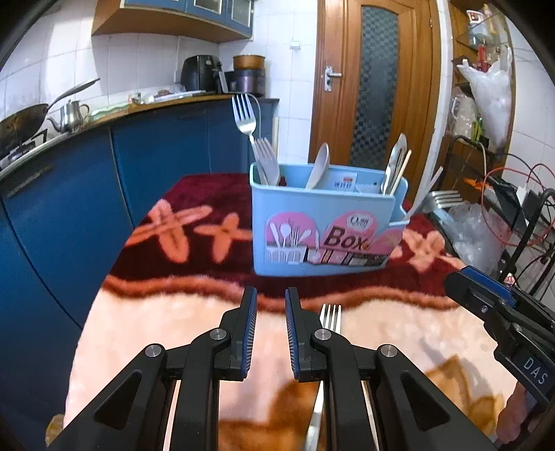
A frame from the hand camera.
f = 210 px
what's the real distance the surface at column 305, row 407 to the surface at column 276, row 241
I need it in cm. 16.2 centimetres.
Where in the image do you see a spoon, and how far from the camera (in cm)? column 321, row 165, 20.8 centimetres
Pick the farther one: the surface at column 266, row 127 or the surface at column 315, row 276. The surface at column 266, row 127.
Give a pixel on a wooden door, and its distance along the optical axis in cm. column 375, row 80, 97.1 centimetres
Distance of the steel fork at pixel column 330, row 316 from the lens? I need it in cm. 20.4 centimetres.
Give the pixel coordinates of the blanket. column 156, row 330
